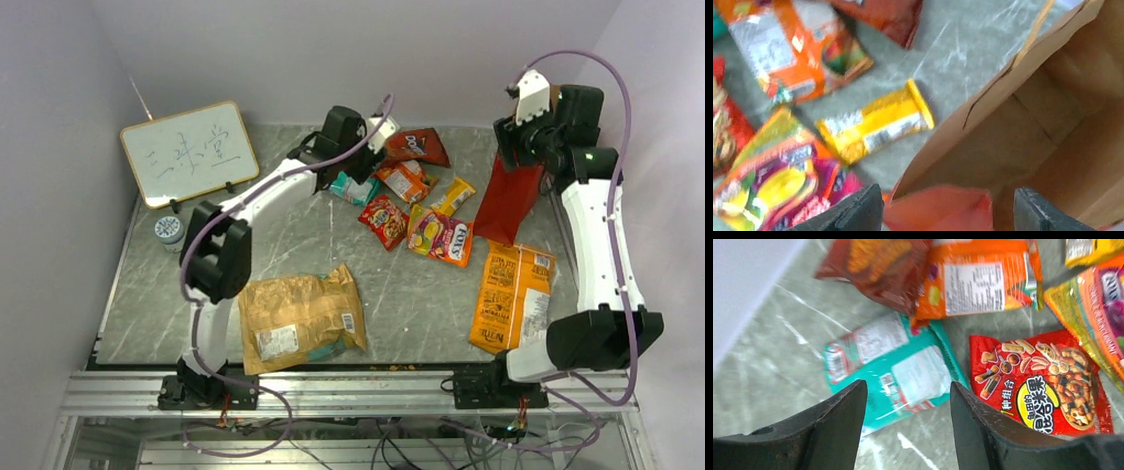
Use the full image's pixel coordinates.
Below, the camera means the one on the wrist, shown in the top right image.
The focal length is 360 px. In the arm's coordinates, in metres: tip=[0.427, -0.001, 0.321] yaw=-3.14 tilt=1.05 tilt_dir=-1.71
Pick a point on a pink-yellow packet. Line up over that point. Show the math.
Pink-yellow packet: pixel (775, 187)
Where the gripper would land: (897, 197)
Gap right in the image ≈ -0.134 m
Gap up in the image ≈ 0.008 m
Image right, in the arm's axes = (cos(yaw), sin(yaw)) = (cos(-3.14), sin(-3.14)) = (-1.000, -0.002)
Image up, in the arm's axes = (-sin(yaw), cos(yaw)) = (0.002, -1.000)
Move = gap right * image right + gap up * image up = -0.134 * (-1.000, -0.002) + 0.008 * (0.002, -1.000) = (0.134, -0.008) m
Target = tip + move = (0.427, -0.001) + (0.134, -0.008) = (0.561, -0.009) m
Distance to move = sqrt(0.134^2 + (-0.008)^2) = 0.134 m
Lined up before moving (within 0.02 m)? 0.134 >= 0.02, so no
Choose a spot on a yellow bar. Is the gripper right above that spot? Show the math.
Yellow bar: pixel (877, 122)
Where the gripper would land: (897, 197)
Gap right in the image ≈ -0.029 m
Gap up in the image ≈ 0.088 m
Image right, in the arm's axes = (cos(yaw), sin(yaw)) = (cos(-3.14), sin(-3.14)) = (-1.000, -0.002)
Image up, in the arm's axes = (-sin(yaw), cos(yaw)) = (0.002, -1.000)
Move = gap right * image right + gap up * image up = -0.029 * (-1.000, -0.002) + 0.088 * (0.002, -1.000) = (0.029, -0.088) m
Target = tip + move = (0.427, -0.001) + (0.029, -0.088) = (0.456, -0.089) m
Distance to move = sqrt(0.029^2 + (-0.088)^2) = 0.093 m
Lined up (within 0.02 m)? 0.093 >= 0.02, so no
